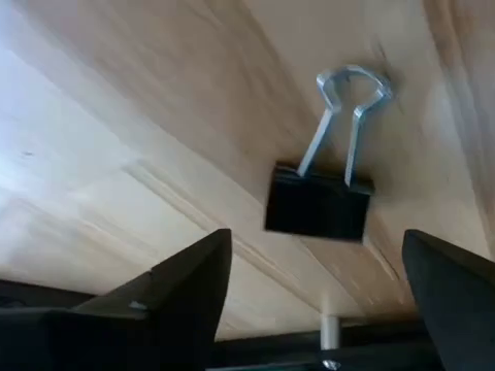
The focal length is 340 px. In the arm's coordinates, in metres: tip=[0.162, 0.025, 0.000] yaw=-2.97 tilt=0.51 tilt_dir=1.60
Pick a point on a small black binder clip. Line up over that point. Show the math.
Small black binder clip: pixel (317, 210)
Where the gripper would land: (325, 209)
Offset right in the picture ≈ -0.002 m
Offset up in the picture ≈ -0.002 m
Picture right, in the arm's axes = (cos(yaw), sin(yaw)) = (cos(-2.97), sin(-2.97)) = (-0.985, -0.171)
Picture up, in the arm's axes = (-sin(yaw), cos(yaw)) = (0.171, -0.985)
Move = offset right × picture right + offset up × picture up = -0.002 × (-0.985, -0.171) + (-0.002) × (0.171, -0.985) = (0.002, 0.002) m
Goal = tip + move = (0.162, 0.025) + (0.002, 0.002) = (0.164, 0.027) m
Length of the move = √(0.002² + 0.002²) = 0.003 m
Already lined up (within 0.02 m)? 0.003 < 0.02, so yes
